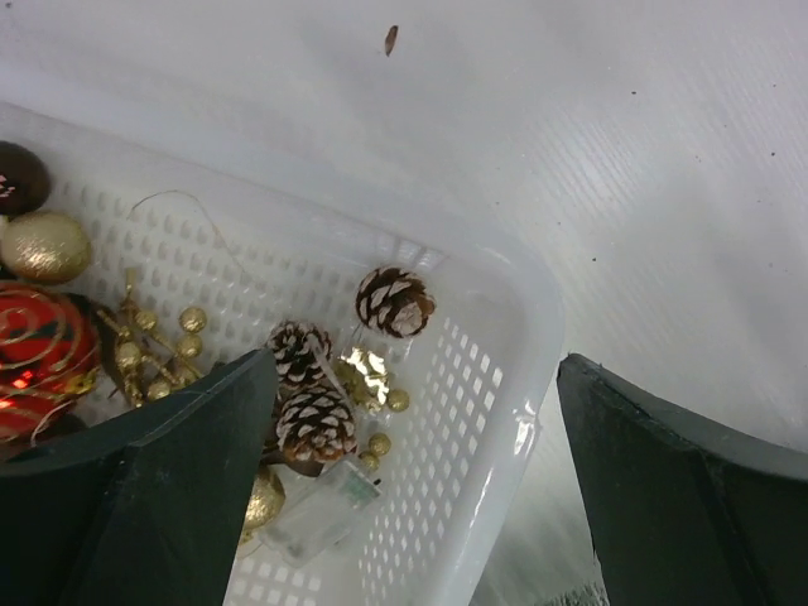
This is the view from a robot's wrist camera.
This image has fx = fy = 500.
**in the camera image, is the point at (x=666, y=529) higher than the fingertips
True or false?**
False

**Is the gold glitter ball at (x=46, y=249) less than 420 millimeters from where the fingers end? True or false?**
True

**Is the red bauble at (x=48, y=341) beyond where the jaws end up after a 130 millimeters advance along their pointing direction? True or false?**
False

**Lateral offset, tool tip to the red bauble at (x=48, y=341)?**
Left by 174 millimeters

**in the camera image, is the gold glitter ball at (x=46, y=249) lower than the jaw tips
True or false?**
False

